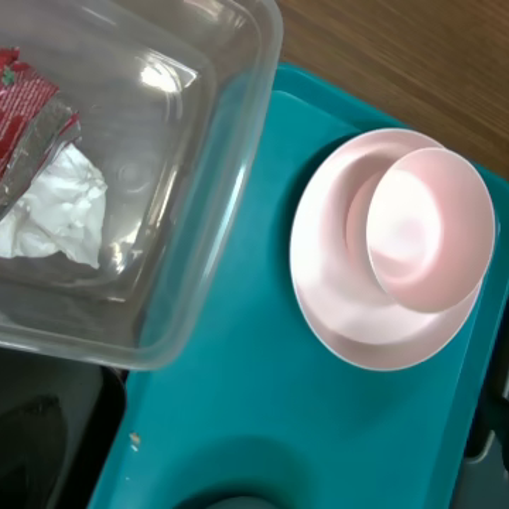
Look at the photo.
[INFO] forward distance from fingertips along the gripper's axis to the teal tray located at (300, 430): 18.9 cm
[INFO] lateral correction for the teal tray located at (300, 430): right
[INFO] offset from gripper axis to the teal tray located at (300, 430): 1.0 cm right; 20.6 cm down
